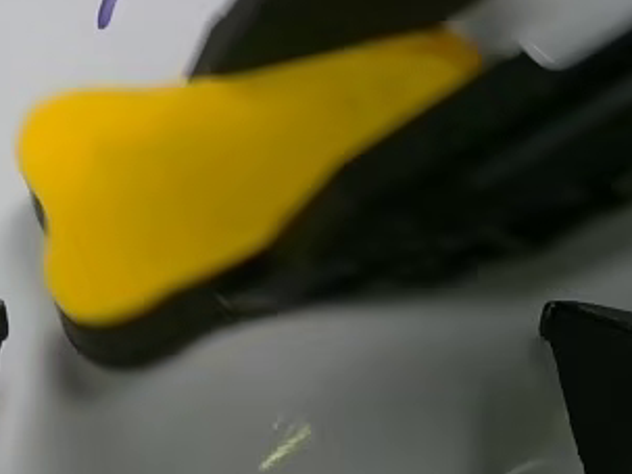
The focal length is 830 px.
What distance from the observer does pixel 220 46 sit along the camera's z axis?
0.122 metres

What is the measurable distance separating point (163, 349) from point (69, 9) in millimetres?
64

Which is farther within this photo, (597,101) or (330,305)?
(330,305)

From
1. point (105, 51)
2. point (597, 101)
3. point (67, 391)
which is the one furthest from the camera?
point (105, 51)

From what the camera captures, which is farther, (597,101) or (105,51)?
(105,51)

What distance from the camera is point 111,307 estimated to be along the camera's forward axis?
103mm

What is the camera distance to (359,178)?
0.096 meters

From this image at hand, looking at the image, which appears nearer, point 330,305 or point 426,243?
point 426,243

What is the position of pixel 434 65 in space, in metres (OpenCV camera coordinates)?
(0.017, -0.025, 0.126)

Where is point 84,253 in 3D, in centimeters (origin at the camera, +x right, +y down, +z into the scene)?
(-3.0, 0.2, 10.5)

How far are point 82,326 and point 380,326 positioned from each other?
0.140ft

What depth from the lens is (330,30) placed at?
12.5 cm

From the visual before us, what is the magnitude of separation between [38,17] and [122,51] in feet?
0.053

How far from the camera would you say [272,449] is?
0.113 metres

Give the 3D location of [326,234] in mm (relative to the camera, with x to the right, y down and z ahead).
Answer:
(1, 0, 99)

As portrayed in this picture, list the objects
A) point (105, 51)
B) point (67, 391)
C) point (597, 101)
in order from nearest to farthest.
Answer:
point (597, 101)
point (67, 391)
point (105, 51)

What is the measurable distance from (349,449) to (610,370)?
0.036 meters

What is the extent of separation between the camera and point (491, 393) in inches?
4.65

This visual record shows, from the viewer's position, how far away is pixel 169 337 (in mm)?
114

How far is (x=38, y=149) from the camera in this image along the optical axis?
0.110 meters

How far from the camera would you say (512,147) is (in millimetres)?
94

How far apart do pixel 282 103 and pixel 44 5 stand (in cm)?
5.0

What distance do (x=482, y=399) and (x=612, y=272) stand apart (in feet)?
0.090
